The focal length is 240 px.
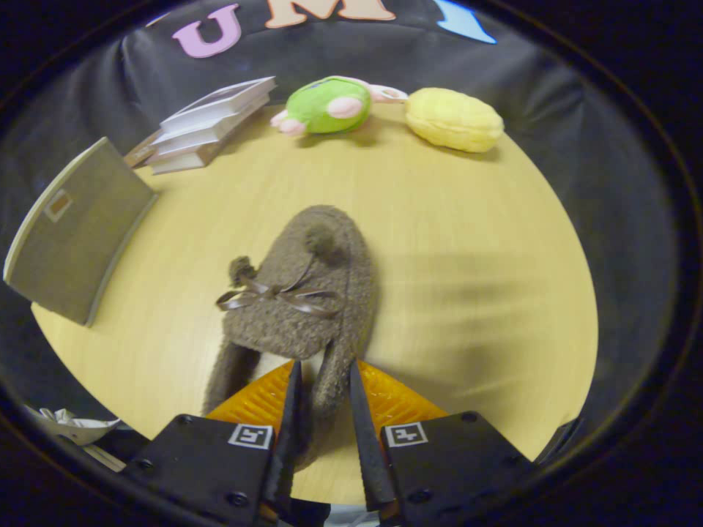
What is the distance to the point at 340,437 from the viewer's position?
0.14 meters

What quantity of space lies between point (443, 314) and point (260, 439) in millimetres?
183

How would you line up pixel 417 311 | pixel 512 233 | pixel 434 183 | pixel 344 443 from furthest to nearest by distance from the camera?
1. pixel 434 183
2. pixel 512 233
3. pixel 417 311
4. pixel 344 443

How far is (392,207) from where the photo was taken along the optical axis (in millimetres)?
261

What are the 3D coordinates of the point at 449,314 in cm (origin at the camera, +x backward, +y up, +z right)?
(-19.9, -5.1, 8.9)

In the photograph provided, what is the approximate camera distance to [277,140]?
1.188 ft

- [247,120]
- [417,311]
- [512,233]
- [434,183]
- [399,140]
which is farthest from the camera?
[247,120]

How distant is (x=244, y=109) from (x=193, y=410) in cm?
53.2

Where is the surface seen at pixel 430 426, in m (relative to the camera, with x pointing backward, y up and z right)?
(-0.065, -0.068, 0.031)

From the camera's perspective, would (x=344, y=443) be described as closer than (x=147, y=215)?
Yes

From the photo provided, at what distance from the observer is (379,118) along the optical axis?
1.255 ft

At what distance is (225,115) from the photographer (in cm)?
28.9

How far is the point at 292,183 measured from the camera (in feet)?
0.97

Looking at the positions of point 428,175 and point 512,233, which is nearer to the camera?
point 512,233

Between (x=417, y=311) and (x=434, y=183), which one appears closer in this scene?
(x=417, y=311)

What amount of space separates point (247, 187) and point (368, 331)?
27.0 centimetres

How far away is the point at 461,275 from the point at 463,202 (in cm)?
11.2

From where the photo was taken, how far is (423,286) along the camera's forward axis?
214 mm

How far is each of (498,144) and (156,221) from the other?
2.048ft

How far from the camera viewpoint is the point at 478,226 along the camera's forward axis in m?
0.24

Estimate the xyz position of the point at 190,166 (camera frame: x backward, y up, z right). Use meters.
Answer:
(-0.326, 0.206, -0.281)

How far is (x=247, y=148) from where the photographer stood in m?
0.36

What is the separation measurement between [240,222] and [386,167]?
205 mm
